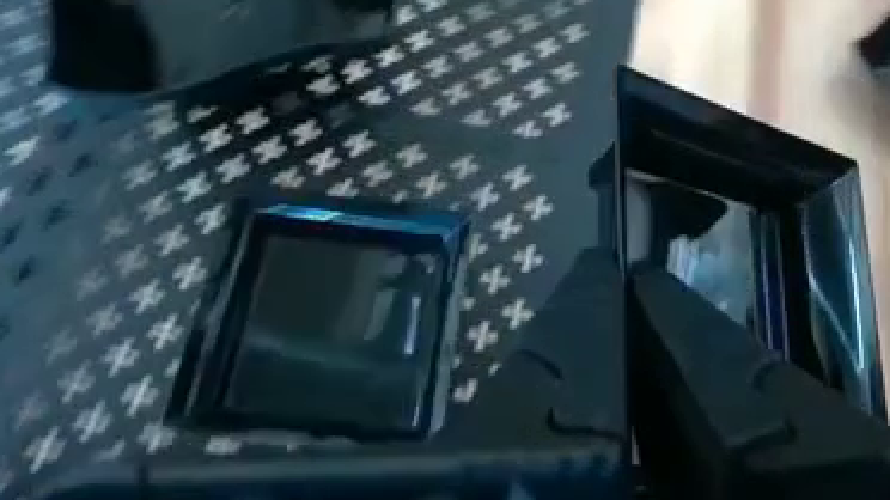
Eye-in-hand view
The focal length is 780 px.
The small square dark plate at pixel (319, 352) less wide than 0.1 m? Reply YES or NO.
YES

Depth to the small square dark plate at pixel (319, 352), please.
191 mm

